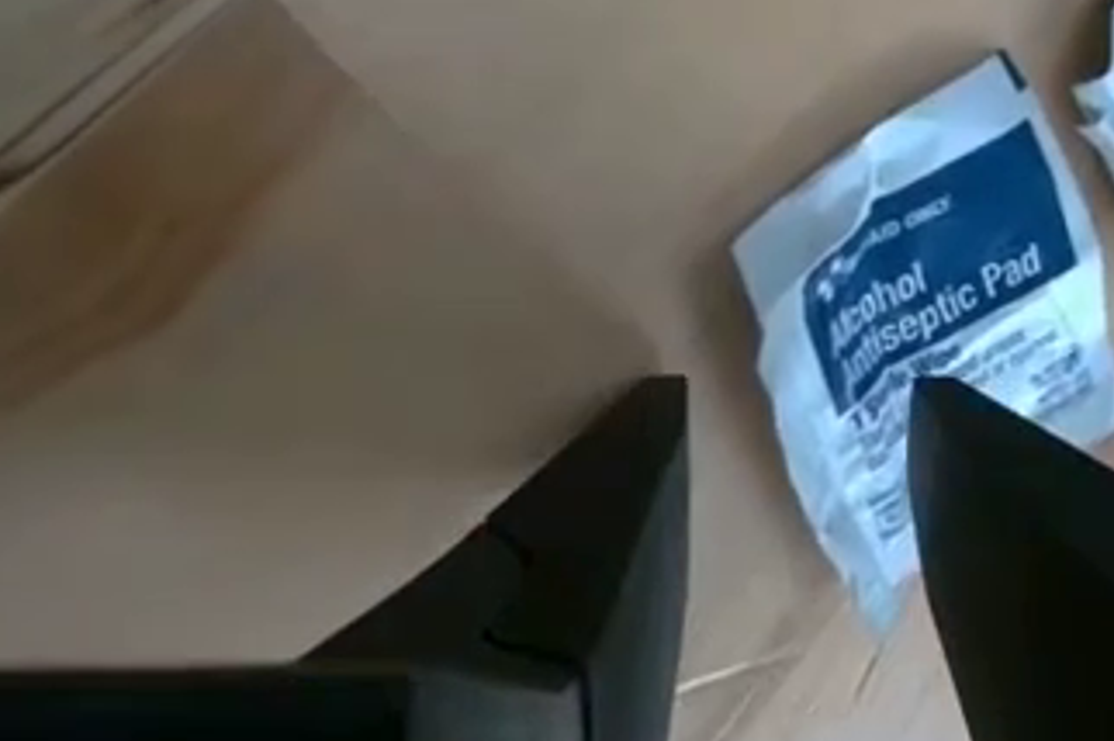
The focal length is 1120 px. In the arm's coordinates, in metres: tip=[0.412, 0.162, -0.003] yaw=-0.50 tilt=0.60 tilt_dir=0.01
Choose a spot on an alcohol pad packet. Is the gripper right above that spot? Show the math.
Alcohol pad packet: pixel (939, 309)
Going straight down, the gripper lands at: (773, 401)
Gap right in the image ≈ 0.019 m
Gap up in the image ≈ 0.008 m
Image right, in the arm's axes = (cos(yaw), sin(yaw)) = (cos(-0.50), sin(-0.50)) = (0.878, -0.479)
Image up, in the arm's axes = (-sin(yaw), cos(yaw)) = (0.479, 0.878)
Move = gap right × image right + gap up × image up = 0.019 × (0.878, -0.479) + 0.008 × (0.479, 0.878) = (0.021, -0.002) m
New position = tip + move = (0.412, 0.162) + (0.021, -0.002) = (0.433, 0.160) m
Distance to move = √(0.021² + (-0.002)²) = 0.021 m
Lined up (within 0.02 m)? 0.021 ≥ 0.02, so no
